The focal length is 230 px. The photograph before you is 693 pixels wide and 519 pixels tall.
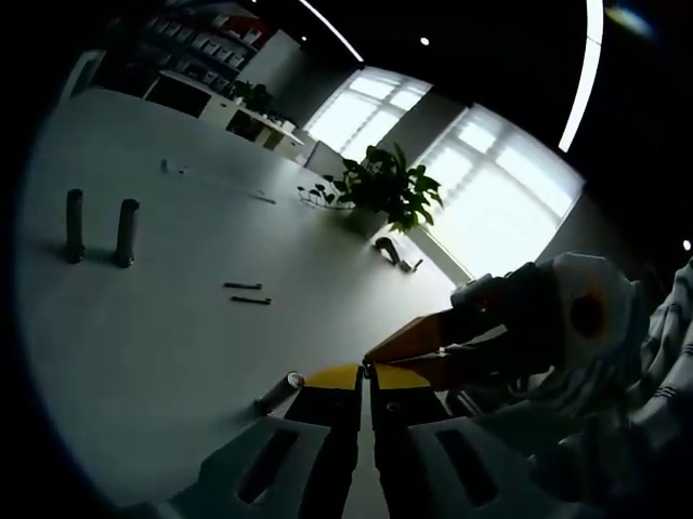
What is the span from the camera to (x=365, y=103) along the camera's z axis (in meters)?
3.098

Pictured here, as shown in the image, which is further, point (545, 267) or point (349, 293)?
point (349, 293)

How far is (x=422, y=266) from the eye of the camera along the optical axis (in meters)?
1.330

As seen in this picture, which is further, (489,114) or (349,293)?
(489,114)

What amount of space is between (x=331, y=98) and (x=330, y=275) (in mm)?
4328

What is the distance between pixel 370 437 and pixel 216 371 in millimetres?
173

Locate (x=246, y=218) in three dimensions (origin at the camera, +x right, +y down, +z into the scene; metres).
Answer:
(-0.210, -0.083, 0.372)

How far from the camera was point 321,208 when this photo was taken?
77.7 centimetres

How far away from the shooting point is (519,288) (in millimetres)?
122

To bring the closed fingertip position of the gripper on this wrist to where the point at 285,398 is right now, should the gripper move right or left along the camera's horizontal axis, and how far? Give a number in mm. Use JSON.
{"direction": "left", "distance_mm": 59}

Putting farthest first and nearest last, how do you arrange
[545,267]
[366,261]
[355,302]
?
[366,261] → [355,302] → [545,267]

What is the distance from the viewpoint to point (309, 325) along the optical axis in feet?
0.940

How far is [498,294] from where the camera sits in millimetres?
125

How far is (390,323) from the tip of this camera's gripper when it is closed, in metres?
0.349

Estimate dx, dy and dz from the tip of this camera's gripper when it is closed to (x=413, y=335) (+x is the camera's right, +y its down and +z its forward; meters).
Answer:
(0.024, -0.020, 0.004)

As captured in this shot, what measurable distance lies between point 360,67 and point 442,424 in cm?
497.6

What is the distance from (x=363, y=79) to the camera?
3.171 metres

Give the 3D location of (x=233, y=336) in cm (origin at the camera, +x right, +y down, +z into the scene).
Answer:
(-12.7, 7.1, 19.2)

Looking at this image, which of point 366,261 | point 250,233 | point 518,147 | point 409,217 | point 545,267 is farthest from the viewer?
point 518,147

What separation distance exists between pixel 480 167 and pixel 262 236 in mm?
2629

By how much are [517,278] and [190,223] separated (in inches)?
14.54

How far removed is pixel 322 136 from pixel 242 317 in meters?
3.980

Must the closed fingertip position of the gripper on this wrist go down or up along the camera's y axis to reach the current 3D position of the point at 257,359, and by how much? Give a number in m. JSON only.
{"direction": "down", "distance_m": 0.034}

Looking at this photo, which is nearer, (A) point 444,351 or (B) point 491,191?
(A) point 444,351

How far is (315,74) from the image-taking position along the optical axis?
3738 millimetres

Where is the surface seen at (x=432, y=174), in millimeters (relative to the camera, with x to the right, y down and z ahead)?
(834, -1077, 2496)

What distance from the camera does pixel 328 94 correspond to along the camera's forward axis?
3.477 metres
